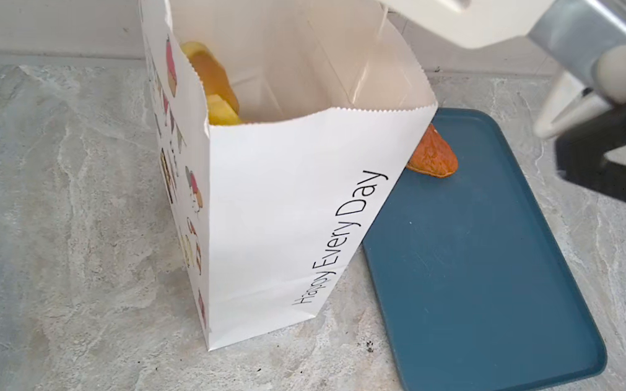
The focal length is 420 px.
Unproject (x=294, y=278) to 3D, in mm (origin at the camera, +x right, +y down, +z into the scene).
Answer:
(-14, 60, 315)

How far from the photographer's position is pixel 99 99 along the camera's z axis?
1.691 ft

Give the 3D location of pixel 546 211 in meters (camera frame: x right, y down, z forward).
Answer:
(0.334, 0.023, 0.579)

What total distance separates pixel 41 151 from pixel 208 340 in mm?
271

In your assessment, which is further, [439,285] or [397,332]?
[439,285]

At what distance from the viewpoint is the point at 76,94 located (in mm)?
511

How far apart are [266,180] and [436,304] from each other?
0.319 m

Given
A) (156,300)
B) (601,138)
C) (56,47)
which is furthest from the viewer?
(56,47)

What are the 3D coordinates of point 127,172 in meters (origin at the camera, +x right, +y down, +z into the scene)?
(-0.199, -0.021, 0.468)

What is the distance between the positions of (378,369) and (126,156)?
347 mm

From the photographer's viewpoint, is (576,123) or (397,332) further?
(397,332)

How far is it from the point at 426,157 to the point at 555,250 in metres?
0.208

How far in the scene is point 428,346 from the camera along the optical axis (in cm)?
42.5

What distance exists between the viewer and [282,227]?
0.249 metres

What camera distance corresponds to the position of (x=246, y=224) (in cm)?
23.1

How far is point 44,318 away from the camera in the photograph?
36.8 centimetres

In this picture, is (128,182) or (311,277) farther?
(128,182)

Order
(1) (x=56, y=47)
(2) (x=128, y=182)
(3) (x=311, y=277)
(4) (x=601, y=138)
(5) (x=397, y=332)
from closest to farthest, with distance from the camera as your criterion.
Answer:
1. (4) (x=601, y=138)
2. (3) (x=311, y=277)
3. (5) (x=397, y=332)
4. (2) (x=128, y=182)
5. (1) (x=56, y=47)

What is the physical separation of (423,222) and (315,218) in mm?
291

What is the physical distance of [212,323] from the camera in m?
0.327

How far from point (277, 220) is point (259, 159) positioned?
0.186ft

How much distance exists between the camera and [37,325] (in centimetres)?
36.5

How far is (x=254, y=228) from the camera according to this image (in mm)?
237
